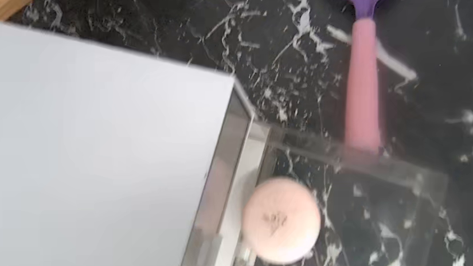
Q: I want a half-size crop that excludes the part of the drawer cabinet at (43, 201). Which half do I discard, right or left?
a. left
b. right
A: a. left
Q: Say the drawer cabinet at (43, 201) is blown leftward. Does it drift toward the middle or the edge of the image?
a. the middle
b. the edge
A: b. the edge
